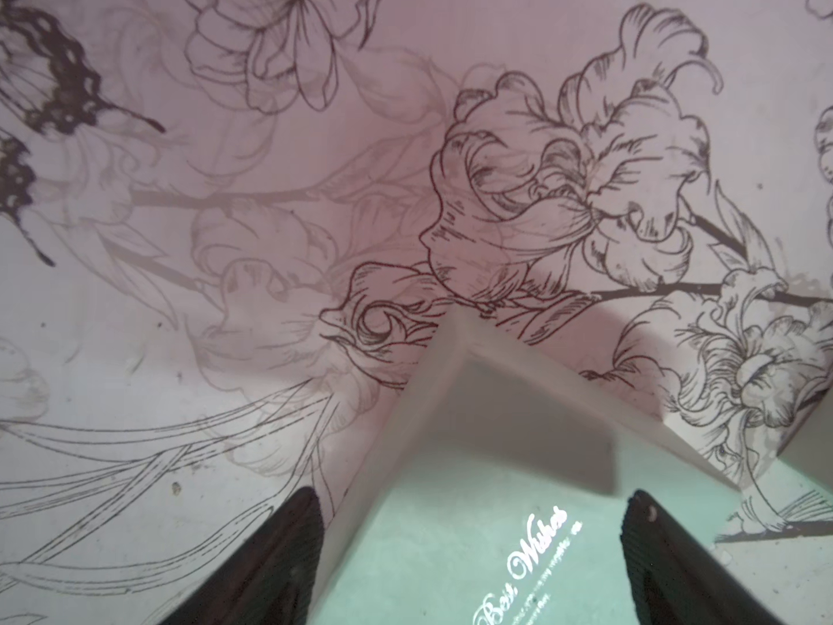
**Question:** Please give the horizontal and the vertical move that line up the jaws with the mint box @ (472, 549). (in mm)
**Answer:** left 1 / down 12

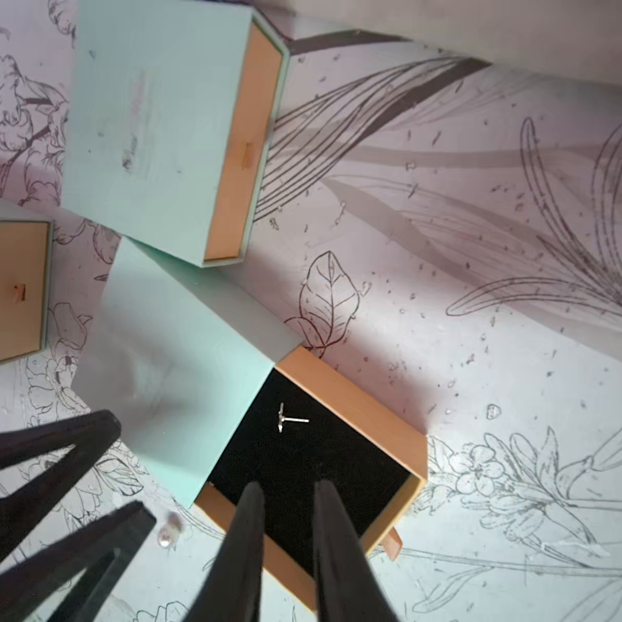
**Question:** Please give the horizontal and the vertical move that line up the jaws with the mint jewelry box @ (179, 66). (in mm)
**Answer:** left 44 / up 105

